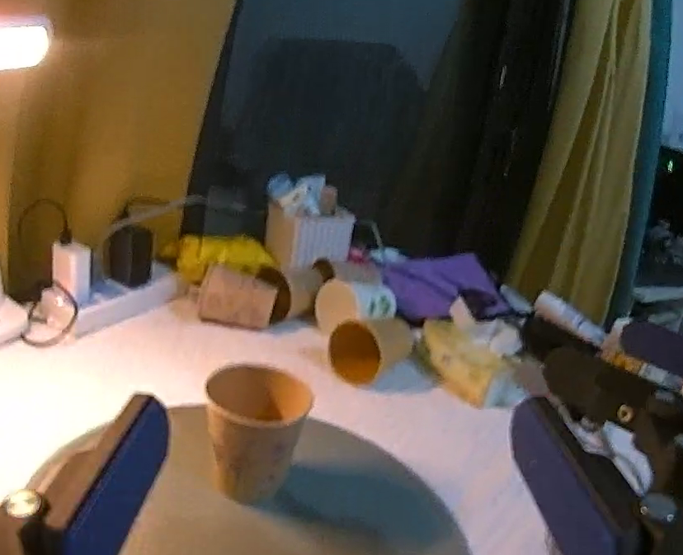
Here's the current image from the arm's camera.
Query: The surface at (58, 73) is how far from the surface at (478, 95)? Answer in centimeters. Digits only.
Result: 105.0
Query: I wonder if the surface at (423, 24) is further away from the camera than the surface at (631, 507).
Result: Yes.
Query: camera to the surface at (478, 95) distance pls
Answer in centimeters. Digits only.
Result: 122.5
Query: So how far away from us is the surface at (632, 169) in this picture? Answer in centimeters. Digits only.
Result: 112.4
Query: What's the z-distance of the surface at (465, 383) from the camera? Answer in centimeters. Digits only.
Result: 52.7
